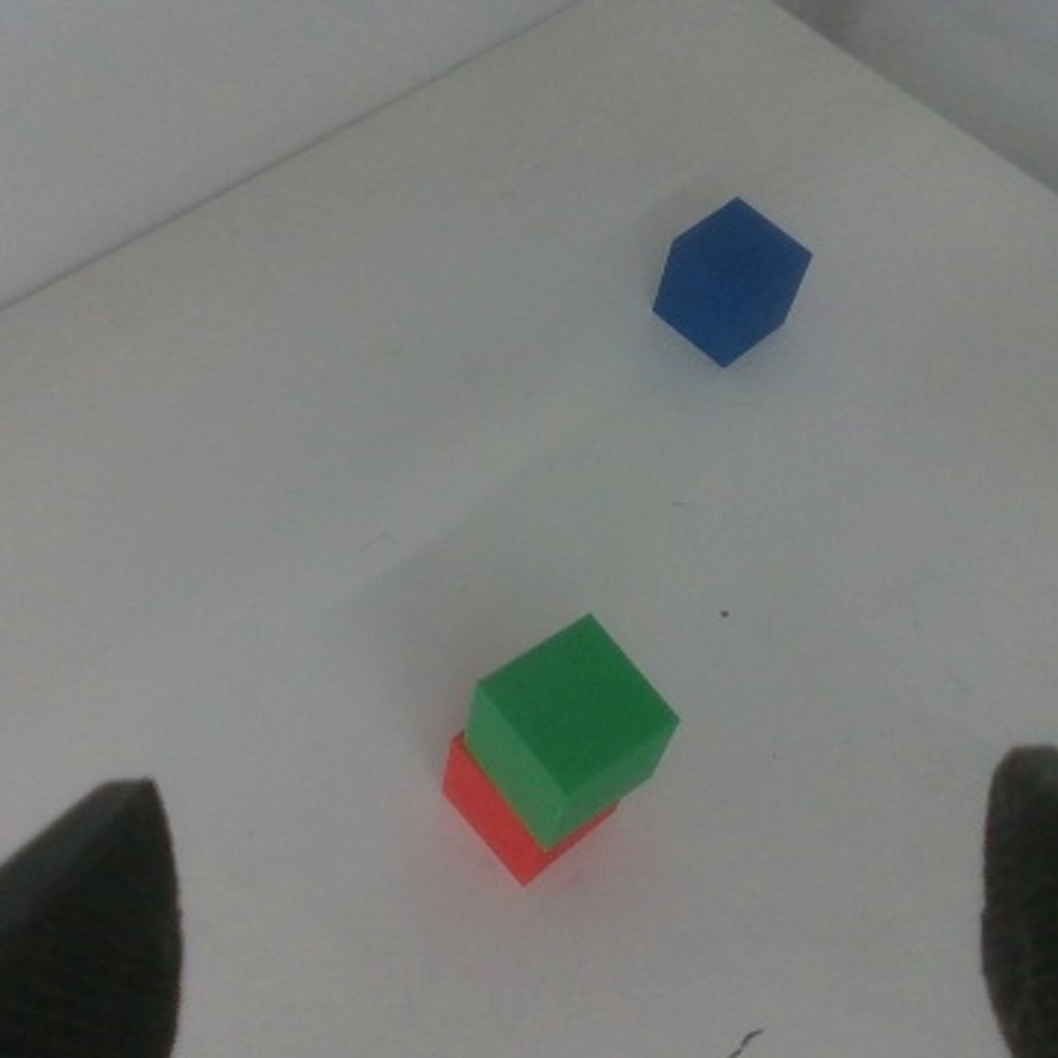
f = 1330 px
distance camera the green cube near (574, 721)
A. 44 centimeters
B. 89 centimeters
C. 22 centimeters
A.
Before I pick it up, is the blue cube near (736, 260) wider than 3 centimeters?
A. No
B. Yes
B.
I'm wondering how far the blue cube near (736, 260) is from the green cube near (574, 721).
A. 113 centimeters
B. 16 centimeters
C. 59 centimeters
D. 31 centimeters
D.
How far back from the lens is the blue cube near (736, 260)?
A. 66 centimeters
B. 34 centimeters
A.
